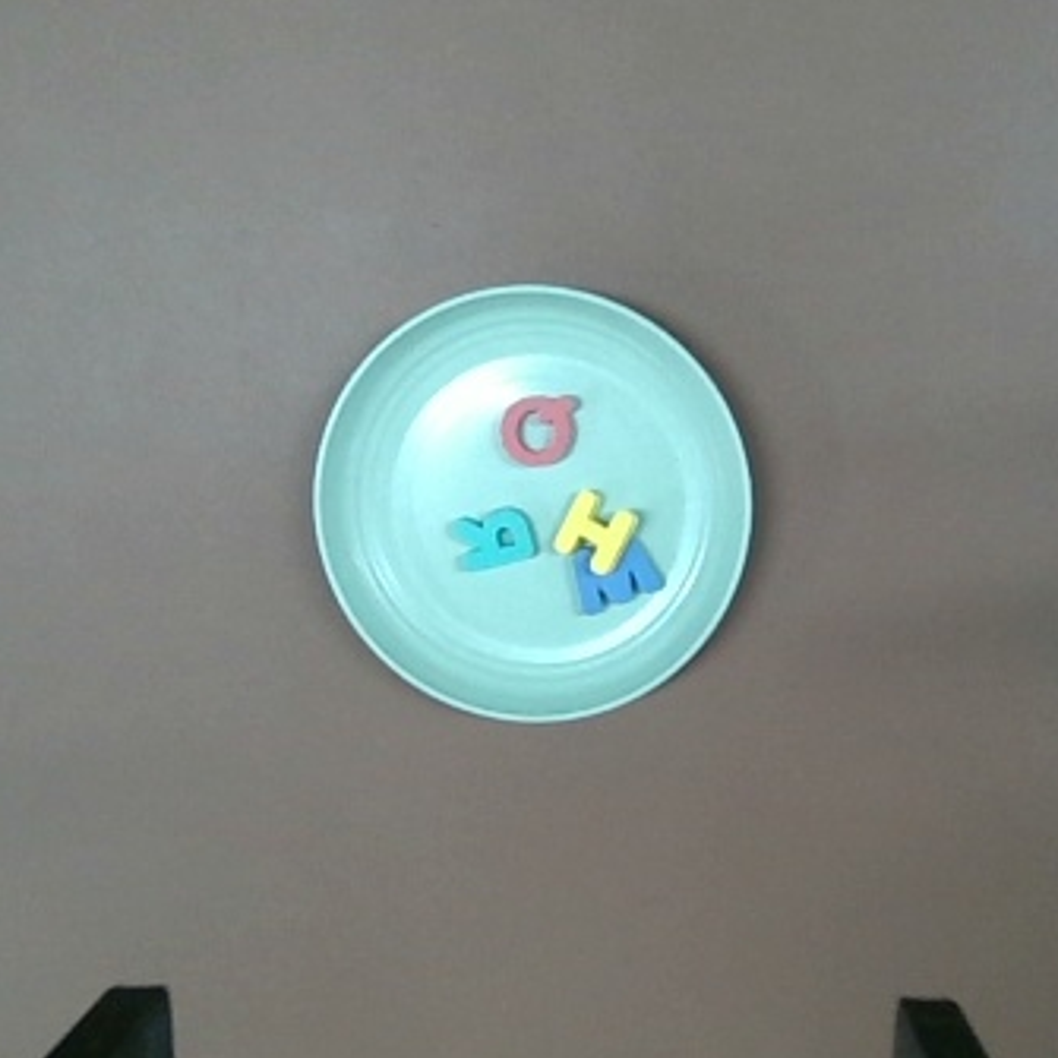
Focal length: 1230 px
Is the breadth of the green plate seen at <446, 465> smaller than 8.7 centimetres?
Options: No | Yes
No

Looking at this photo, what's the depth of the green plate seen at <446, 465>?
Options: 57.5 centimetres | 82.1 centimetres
57.5 centimetres

